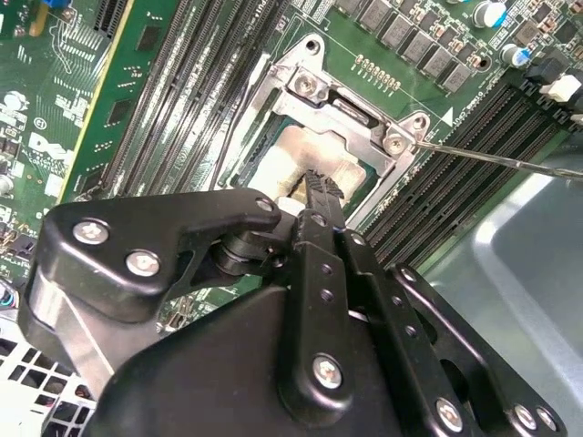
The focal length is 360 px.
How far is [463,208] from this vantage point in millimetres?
178

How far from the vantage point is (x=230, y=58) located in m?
0.140

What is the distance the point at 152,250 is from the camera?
0.073m

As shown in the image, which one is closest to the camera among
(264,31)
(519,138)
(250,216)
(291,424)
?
(291,424)

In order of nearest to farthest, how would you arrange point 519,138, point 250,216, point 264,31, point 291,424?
point 291,424
point 250,216
point 264,31
point 519,138

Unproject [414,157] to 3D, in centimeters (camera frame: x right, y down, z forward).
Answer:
(5.7, -2.7, 16.4)

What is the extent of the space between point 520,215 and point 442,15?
100mm

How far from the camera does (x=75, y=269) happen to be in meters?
0.064

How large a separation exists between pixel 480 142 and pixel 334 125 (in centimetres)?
6.7

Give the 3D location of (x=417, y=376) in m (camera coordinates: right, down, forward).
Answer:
(0.025, 0.031, 0.071)

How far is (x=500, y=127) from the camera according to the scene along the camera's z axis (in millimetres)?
156

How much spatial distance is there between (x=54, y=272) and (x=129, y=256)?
0.043 ft

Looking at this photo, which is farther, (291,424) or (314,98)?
(314,98)

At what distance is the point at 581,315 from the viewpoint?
0.422 feet

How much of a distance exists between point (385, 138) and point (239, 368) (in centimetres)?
12.0

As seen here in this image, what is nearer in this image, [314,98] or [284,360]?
[284,360]

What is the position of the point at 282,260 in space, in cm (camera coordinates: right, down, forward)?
(-0.2, 1.4, 11.6)

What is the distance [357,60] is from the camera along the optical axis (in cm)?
14.2

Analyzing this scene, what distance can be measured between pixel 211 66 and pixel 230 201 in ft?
0.219

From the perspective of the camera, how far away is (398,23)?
129 mm

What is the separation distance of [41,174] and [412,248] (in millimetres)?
186

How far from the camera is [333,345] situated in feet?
0.226

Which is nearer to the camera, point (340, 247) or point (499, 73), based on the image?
point (340, 247)
